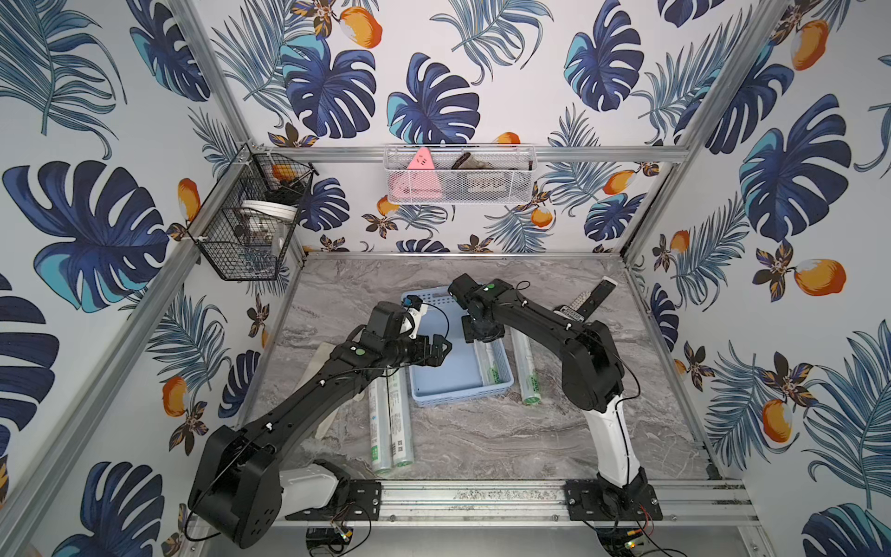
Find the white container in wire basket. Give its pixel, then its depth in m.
(275, 225), 0.818 m
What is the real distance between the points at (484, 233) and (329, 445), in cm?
80.7
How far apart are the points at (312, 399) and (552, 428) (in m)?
0.616
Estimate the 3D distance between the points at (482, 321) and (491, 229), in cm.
52.9
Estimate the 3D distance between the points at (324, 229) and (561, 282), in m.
0.837
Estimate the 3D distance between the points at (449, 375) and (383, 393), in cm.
18.2
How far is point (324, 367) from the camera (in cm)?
55.8
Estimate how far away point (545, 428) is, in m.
0.865
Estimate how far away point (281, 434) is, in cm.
44.6
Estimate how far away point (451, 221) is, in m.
1.181
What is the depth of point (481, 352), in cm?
94.9
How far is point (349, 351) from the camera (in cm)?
60.0
